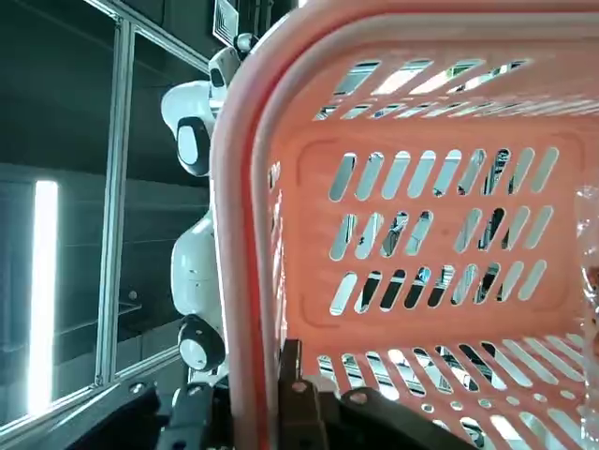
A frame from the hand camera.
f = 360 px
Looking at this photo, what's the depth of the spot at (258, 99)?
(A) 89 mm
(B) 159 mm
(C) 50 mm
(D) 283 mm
A

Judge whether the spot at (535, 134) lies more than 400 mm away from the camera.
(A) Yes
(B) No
B

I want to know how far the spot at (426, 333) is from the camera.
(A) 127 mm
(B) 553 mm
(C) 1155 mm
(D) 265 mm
D

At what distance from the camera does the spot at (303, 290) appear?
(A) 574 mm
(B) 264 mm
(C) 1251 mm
B

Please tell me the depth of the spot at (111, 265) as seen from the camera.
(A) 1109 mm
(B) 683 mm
A

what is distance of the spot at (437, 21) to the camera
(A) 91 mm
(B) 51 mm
A

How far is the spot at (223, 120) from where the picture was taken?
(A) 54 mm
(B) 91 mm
B

